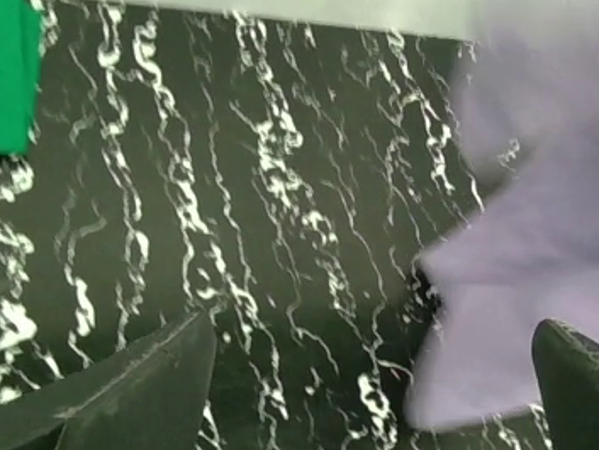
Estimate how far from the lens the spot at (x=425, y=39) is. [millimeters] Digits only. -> 962
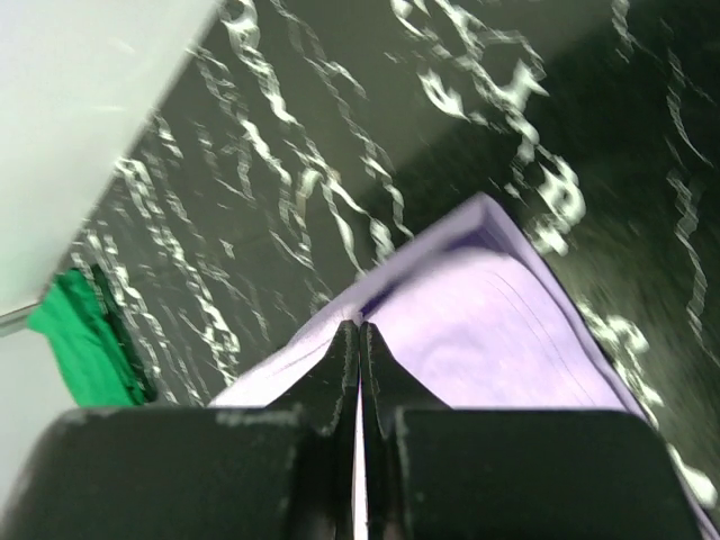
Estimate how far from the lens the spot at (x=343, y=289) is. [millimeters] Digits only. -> 303
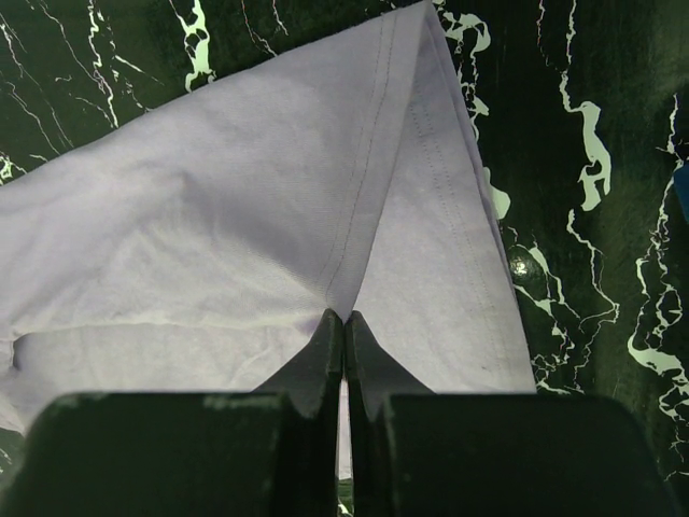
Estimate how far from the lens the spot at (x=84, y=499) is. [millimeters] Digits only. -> 29
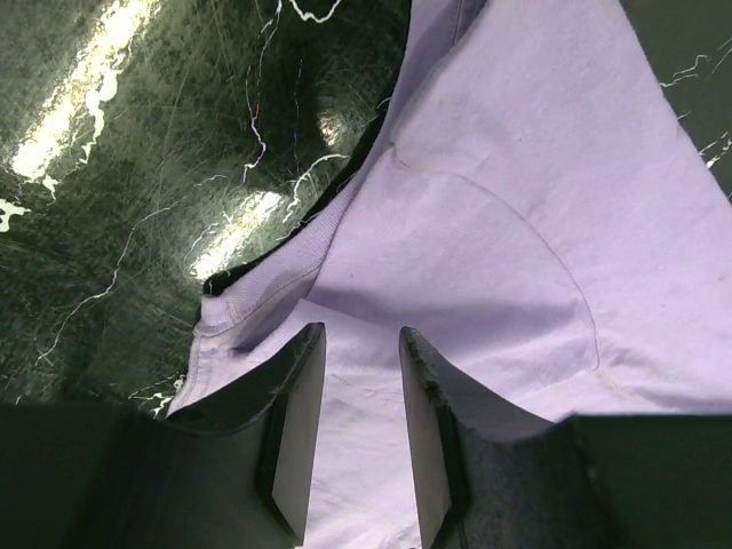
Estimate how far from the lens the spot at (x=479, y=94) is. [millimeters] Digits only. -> 184
